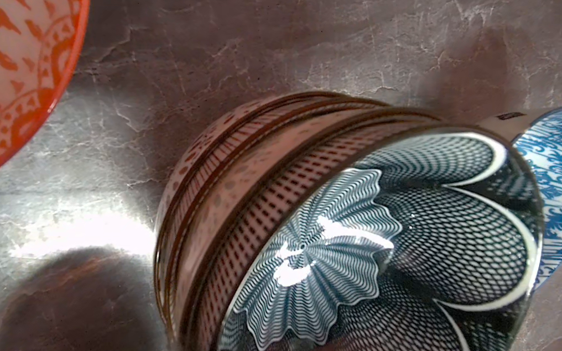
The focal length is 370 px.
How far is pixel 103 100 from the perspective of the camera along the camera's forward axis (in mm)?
147

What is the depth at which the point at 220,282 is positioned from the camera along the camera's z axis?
0.084 m

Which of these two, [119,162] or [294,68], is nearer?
[119,162]

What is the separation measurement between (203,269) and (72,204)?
99 millimetres

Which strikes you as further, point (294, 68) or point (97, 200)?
point (294, 68)

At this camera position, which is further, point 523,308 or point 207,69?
point 207,69

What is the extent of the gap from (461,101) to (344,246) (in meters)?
0.160

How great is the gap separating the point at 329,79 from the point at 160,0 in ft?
0.325

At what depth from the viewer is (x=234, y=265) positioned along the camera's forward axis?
84 millimetres

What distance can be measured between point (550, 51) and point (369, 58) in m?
0.163

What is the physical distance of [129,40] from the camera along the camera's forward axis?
0.476ft

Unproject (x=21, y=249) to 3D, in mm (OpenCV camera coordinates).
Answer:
(-115, 31, 147)

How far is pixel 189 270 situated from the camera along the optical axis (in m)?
0.092

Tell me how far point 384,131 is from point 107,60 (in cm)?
11.2

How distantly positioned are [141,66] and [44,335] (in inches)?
5.14

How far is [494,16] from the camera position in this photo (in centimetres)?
26.0

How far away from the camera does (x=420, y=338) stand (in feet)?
0.514

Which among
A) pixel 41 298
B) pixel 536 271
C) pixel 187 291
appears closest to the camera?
pixel 187 291

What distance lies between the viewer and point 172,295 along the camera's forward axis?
103 mm

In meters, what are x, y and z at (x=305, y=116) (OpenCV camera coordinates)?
(0.006, -0.016, 0.110)

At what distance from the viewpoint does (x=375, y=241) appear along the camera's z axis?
16.2 centimetres

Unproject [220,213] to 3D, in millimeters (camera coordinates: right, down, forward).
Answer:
(-16, 9, 93)

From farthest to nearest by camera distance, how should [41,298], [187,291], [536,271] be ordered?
[41,298] > [536,271] > [187,291]
